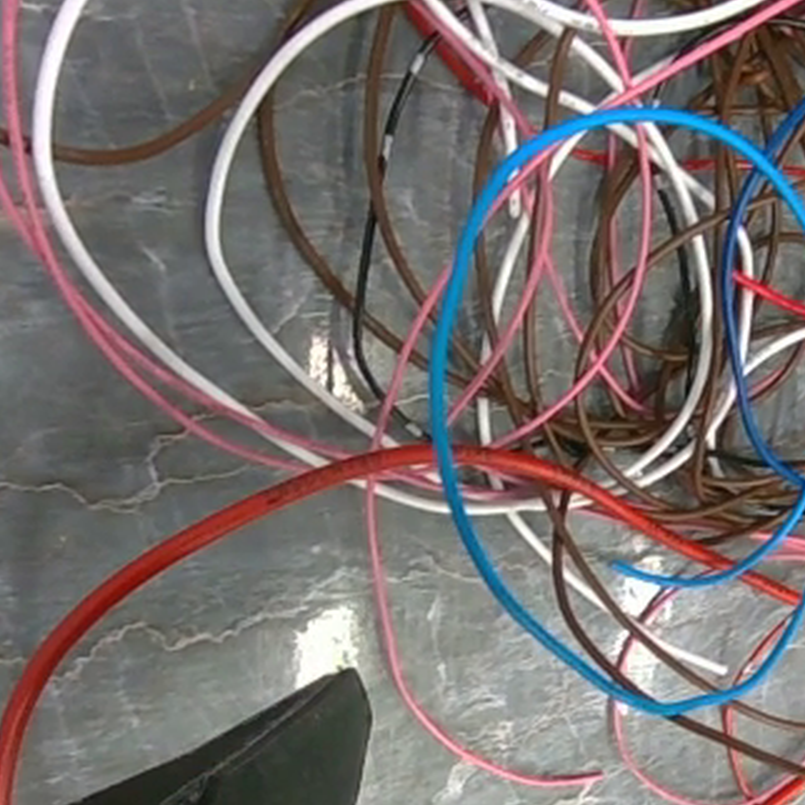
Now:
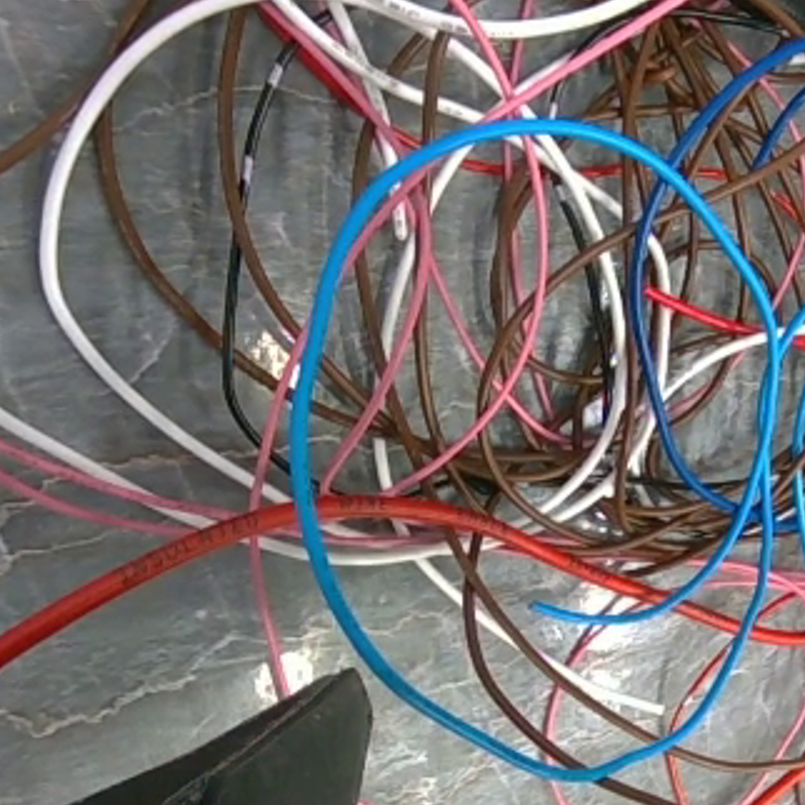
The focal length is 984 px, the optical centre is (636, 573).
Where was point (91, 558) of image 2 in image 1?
[226, 491]
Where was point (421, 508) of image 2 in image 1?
[521, 462]
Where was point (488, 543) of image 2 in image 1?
[576, 502]
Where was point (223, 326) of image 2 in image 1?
[356, 287]
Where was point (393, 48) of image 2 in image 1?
[518, 45]
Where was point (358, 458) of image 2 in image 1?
[463, 416]
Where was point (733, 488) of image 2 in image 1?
[801, 466]
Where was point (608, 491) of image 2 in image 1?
[687, 460]
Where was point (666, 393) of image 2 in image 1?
[745, 370]
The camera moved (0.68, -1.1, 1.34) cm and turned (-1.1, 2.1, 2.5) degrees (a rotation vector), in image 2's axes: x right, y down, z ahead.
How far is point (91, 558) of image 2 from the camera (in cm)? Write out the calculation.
Match in image 1: (226, 491)
Lens distortion: small
With the camera's turn undone = (226, 491) rotated by (1.1, -2.1, -2.5) degrees = (179, 490)
Disparity in x = 179 − 91 = 88 px
Pixels from centre = 179 − 636 = -457 px
Depth = (focal length × move right − pixels from centre × move ahead) ÷ disparity = (984 × 0.68 − (-457) × 1.34) ÷ 88 = (669.12 − (-612.38)) ÷ 88 = 1281.5 ÷ 88 = 14.6 cm
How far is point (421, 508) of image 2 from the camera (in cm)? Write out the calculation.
Match in image 1: (521, 462)
Lens distortion: small
With the camera's turn undone = (521, 462) rotated by (1.1, -2.1, -2.5) degrees = (479, 448)
Disparity in y = 448 − 508 = -60 px
Pixels from centre = 448 − 573 = -125 px
Depth = (focal length × move down − pixels from centre × move ahead) ÷ disparity = (984 × (-1.1) − (-125) × 1.34) ÷ (-60) = (-1082.4 − (-167.5)) ÷ (-60) = -914.9 ÷ (-60) = 15.2 cm
